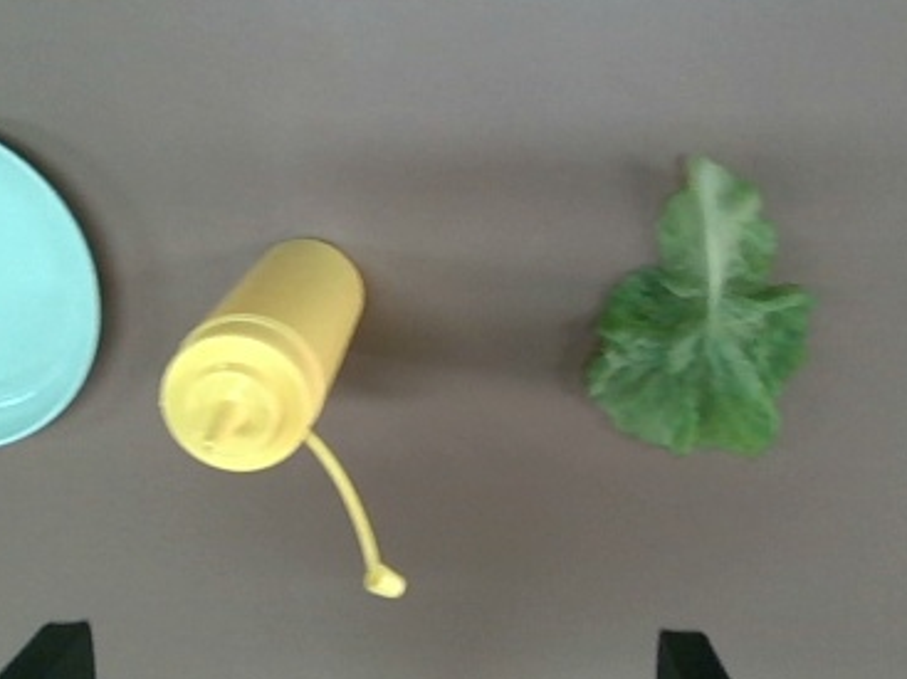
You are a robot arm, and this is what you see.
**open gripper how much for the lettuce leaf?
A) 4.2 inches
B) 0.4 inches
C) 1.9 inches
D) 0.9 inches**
A)

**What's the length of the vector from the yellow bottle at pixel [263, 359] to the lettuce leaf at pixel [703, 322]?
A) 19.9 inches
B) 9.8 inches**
B)

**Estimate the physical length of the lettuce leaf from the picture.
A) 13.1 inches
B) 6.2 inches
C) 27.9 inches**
B)

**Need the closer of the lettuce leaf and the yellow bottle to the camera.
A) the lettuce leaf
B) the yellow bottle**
B)

